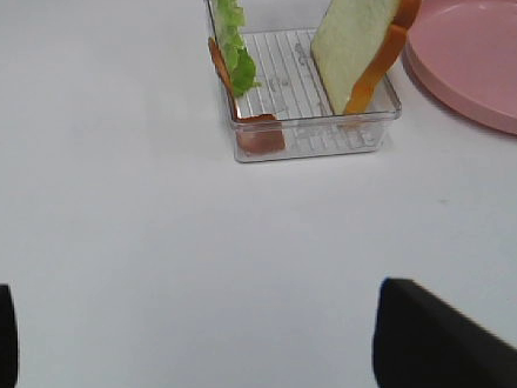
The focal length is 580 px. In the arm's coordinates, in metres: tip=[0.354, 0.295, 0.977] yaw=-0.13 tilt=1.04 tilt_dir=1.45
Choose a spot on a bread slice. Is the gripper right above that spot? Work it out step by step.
Bread slice: pixel (358, 39)
Where the gripper would land: below the picture
Gap right in the picture ≈ 0.135 m
Gap up in the picture ≈ 0.325 m
Picture right, in the arm's axes = (cos(yaw), sin(yaw)) = (cos(-0.13), sin(-0.13)) = (0.992, -0.130)
Picture up, in the arm's axes = (-sin(yaw), cos(yaw)) = (0.130, 0.992)
Move = gap right * picture right + gap up * picture up = 0.135 * (0.992, -0.130) + 0.325 * (0.130, 0.992) = (0.176, 0.305) m
Target = tip + move = (0.354, 0.295) + (0.176, 0.305) = (0.530, 0.600) m
Distance to move = sqrt(0.176^2 + 0.305^2) = 0.352 m
Lined up (within 0.02 m)? 0.352 >= 0.02, so no
